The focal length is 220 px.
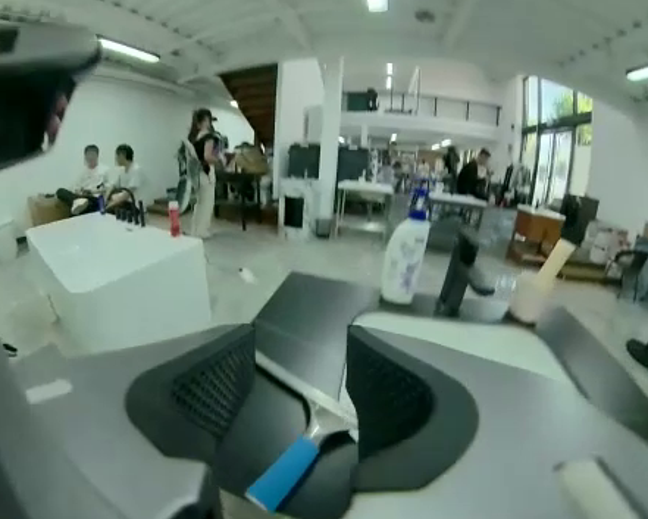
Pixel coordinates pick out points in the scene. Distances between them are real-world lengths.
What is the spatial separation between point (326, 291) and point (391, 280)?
15.1 centimetres

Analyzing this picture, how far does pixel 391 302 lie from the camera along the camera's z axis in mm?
518

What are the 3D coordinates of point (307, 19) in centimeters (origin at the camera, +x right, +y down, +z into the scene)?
(-14.2, -291.7, 180.2)

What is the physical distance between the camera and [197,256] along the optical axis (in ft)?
4.016

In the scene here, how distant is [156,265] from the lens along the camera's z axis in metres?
0.962

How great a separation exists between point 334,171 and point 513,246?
2727mm

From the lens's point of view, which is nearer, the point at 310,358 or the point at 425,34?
the point at 310,358

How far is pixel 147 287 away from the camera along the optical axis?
936 millimetres

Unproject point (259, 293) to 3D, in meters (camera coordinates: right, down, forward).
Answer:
(-0.549, 0.299, 1.878)

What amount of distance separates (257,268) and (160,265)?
127.4 cm

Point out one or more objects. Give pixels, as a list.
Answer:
- squeegee (282,474)

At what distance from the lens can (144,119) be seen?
3206 mm

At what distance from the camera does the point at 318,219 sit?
10.349 ft

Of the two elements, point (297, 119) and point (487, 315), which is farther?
point (297, 119)

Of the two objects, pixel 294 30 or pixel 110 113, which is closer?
pixel 294 30

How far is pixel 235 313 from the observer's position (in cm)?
162.7

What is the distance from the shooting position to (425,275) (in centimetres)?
232.5

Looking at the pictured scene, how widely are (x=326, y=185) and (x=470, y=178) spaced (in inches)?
86.67
